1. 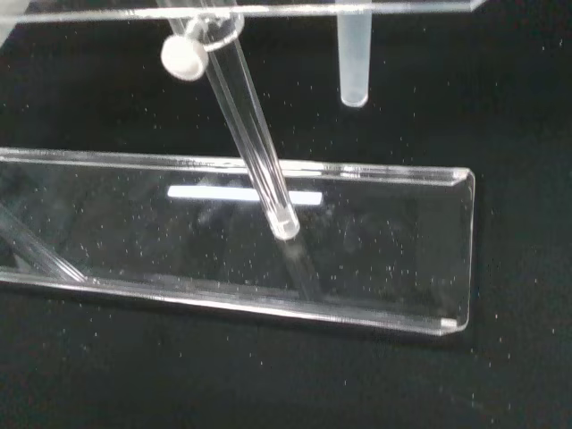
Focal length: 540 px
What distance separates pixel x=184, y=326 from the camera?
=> approx. 29.2 cm
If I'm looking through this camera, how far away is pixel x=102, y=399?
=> approx. 27.9 cm
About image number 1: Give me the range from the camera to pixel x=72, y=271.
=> approx. 32.3 cm
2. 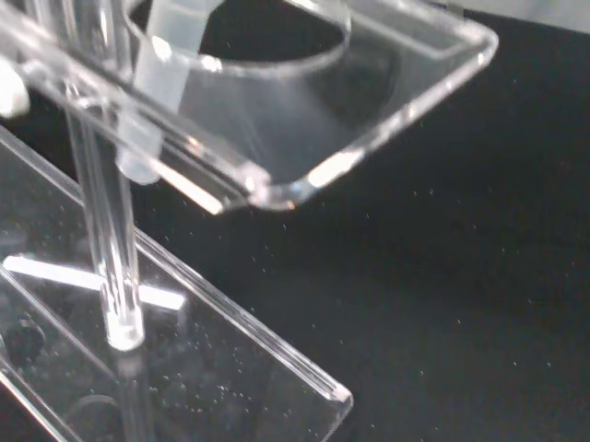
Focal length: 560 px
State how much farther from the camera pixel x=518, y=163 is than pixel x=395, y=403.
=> approx. 14.8 cm
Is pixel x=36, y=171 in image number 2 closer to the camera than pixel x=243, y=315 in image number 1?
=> nope
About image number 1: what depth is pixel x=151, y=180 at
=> approx. 34.9 cm
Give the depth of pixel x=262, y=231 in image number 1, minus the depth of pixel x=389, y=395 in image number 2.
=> 4.6 cm
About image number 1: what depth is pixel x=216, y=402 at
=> approx. 26.7 cm
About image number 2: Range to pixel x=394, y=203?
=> approx. 36.1 cm
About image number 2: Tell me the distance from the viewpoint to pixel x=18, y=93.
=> approx. 37.0 cm
